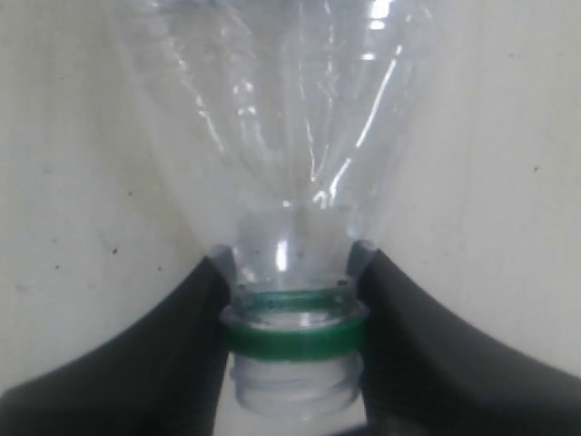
- Which is nearer to us in this shot, pixel (x=416, y=373) or pixel (x=402, y=292)?
- Pixel (x=416, y=373)
- Quick one: depth of pixel (x=286, y=331), in centimeters?
- 9 cm
- Determine whether pixel (x=249, y=102) is located at a distance greater than 5 cm from the camera. Reply YES or NO.
- YES
- Depth to pixel (x=260, y=319), please. In centimeters, please.
- 10 cm
- i need the depth for pixel (x=29, y=231)
In centimeters, please.
- 14 cm
- How much distance lies between pixel (x=499, y=51) and pixel (x=402, y=292), point to point, in centimeters?
- 8 cm
- What's the depth to pixel (x=499, y=51), in centimeters?
- 13 cm
- Work out how far pixel (x=416, y=373) is from pixel (x=249, y=102). In centimeters, please.
- 8 cm
